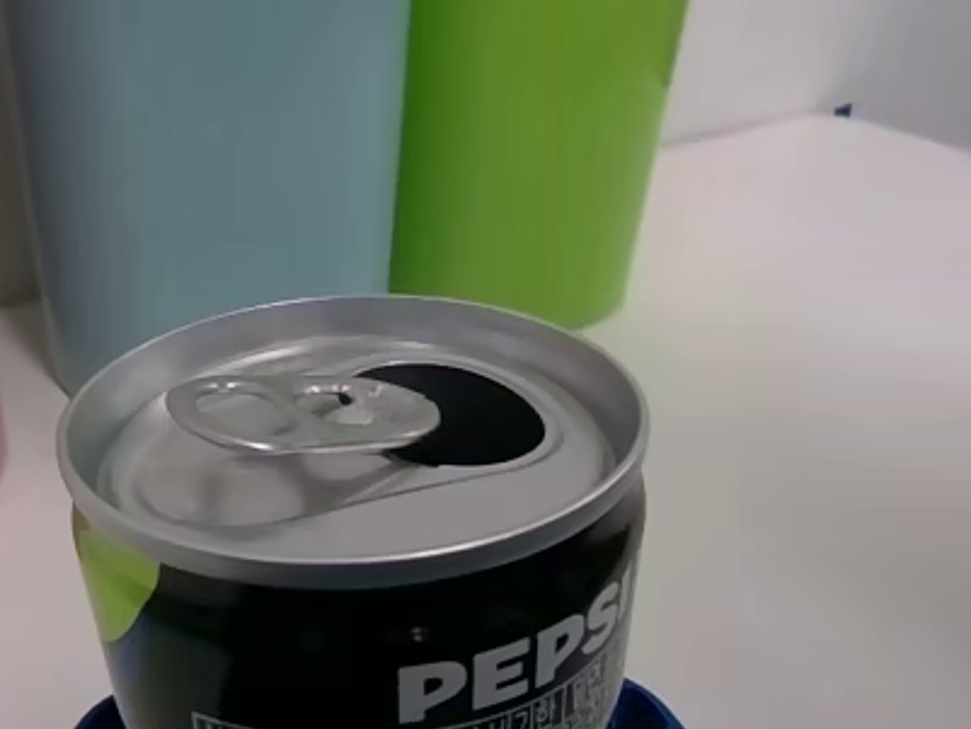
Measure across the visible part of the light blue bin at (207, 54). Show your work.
True size ≈ 13.9 cm
Edge pixels: (16, 85), (405, 22)
Size in pixels = √((405 - 16)² + (85 - 22)²) = 394 px
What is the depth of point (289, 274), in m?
0.35
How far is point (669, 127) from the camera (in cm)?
73.8
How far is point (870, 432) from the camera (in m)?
0.40
